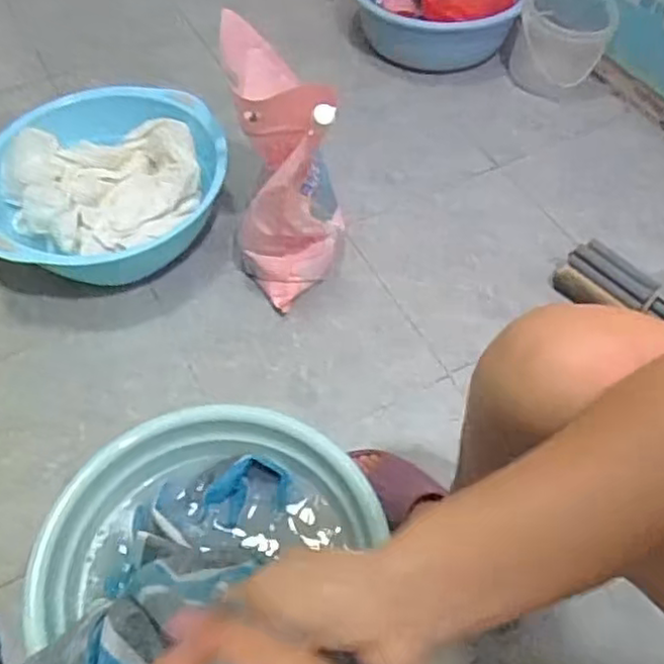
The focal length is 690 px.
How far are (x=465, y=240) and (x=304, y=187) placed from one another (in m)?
0.281

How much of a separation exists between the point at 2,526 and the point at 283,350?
0.406 m

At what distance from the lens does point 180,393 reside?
0.900m

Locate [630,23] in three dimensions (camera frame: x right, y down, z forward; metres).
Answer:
(0.509, -0.528, 1.176)

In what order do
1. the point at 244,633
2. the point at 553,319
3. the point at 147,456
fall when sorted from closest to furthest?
the point at 244,633 → the point at 553,319 → the point at 147,456

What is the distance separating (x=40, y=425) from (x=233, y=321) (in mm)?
288

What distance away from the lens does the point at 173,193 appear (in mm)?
995

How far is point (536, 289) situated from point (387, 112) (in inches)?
18.79

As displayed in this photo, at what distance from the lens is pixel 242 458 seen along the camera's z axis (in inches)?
29.65

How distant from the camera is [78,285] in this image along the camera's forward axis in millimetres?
985

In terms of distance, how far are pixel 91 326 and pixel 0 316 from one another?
132 mm

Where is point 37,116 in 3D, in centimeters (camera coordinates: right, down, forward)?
(-44.4, -32.5, 101.9)

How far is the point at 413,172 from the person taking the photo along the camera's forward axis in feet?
3.840

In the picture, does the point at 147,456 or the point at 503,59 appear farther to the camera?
the point at 503,59

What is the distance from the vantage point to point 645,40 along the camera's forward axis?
1.175 meters

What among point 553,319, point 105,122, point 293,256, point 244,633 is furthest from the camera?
point 105,122

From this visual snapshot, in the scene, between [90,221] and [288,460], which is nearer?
[288,460]

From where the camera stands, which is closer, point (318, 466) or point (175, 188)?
point (318, 466)

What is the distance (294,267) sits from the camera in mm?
964

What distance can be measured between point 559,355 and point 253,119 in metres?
0.564

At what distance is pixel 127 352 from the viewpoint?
36.87 inches

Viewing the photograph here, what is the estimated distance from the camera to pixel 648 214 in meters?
1.102

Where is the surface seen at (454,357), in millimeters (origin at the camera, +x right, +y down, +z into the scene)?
(167, 34, 942)
